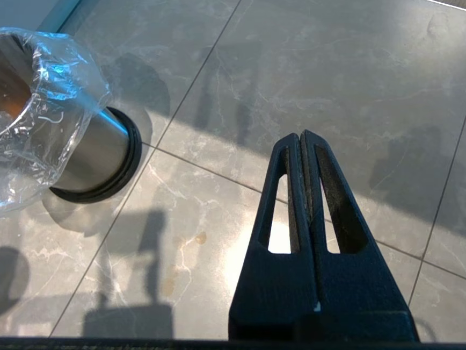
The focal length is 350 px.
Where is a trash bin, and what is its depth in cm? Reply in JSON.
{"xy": [24, 130], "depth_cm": 45.9}
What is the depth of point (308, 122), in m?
0.70
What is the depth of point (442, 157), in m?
0.66
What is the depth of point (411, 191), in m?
0.64
